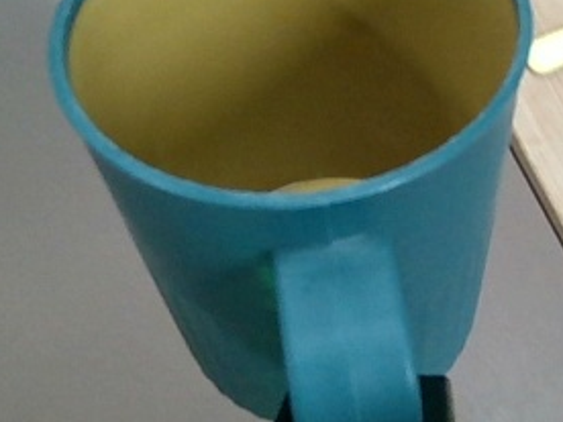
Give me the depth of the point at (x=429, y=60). Approximately 0.177 m
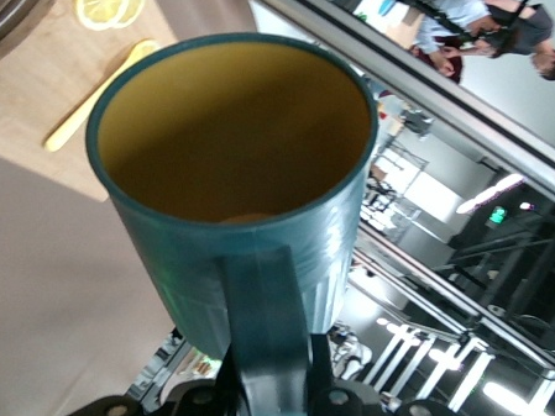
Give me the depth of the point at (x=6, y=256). Approximately 0.654 m
